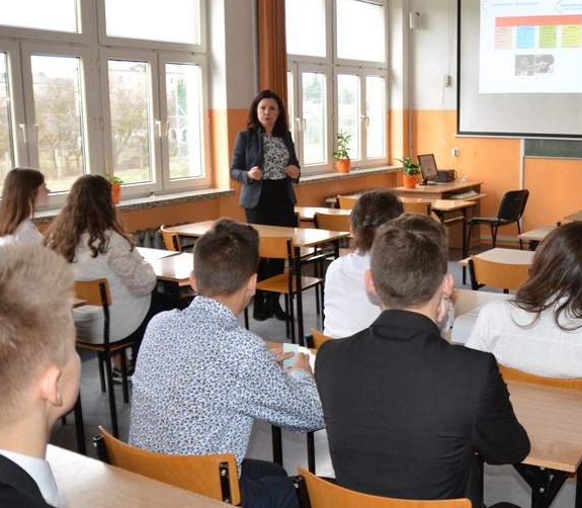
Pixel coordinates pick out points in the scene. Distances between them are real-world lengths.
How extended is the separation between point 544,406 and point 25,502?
1.66 metres

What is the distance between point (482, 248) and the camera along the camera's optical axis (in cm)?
909

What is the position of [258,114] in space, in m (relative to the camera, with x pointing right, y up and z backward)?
(-0.24, 1.02, -5.75)

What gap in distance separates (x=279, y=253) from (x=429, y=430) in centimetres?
334

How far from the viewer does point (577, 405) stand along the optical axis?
218cm

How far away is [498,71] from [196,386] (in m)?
7.87

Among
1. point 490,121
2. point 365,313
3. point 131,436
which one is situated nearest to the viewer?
point 131,436

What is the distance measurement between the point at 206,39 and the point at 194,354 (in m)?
5.38

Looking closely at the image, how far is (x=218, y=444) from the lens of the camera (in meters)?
2.03

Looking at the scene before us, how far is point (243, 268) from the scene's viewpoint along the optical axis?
7.31ft

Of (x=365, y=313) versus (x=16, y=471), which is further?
(x=365, y=313)

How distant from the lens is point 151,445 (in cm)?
206

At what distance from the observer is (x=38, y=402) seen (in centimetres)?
97

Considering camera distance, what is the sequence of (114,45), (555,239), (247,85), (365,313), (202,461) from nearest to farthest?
(202,461), (555,239), (365,313), (114,45), (247,85)

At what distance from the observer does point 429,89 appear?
31.4ft

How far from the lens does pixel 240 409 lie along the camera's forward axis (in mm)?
2010

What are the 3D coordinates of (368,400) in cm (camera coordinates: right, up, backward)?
(17, -32, -170)

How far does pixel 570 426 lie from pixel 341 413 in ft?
2.28

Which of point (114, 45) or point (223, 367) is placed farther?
point (114, 45)

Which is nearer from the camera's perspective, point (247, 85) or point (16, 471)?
point (16, 471)

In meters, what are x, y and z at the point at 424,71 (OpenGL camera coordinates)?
(1.64, 2.24, -9.57)

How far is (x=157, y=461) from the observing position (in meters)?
1.80

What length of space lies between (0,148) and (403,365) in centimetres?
436
